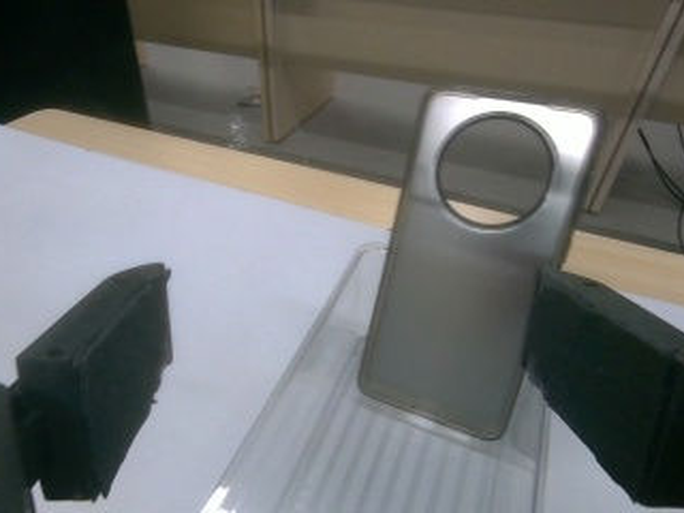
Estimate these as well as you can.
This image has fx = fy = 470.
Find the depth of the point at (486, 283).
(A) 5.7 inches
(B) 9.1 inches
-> (B)
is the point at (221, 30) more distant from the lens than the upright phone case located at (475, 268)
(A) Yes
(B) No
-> (A)
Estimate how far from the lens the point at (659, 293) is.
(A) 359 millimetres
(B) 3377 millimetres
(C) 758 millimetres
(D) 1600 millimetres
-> (A)
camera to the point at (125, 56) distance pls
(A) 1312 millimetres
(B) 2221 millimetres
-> (A)
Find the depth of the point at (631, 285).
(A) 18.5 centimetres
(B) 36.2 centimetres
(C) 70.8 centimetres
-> (B)
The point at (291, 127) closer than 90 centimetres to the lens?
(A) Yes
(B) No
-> (B)
